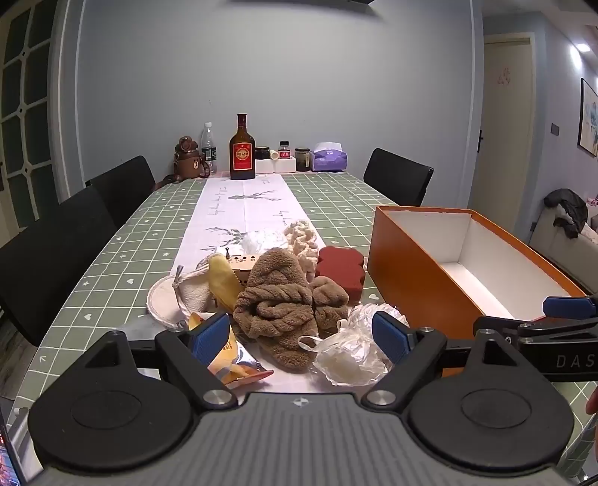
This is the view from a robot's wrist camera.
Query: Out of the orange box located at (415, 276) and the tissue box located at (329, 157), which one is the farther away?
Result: The tissue box is further away.
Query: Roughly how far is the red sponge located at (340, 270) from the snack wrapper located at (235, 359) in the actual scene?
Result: Around 215 mm, point to point.
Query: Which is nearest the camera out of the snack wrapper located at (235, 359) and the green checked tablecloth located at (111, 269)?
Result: The snack wrapper is closer to the camera.
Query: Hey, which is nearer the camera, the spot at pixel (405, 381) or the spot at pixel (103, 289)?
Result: The spot at pixel (405, 381).
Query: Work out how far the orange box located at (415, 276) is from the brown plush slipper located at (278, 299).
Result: I get 165 mm.
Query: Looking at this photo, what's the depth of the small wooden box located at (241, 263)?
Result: The depth is 349 mm.
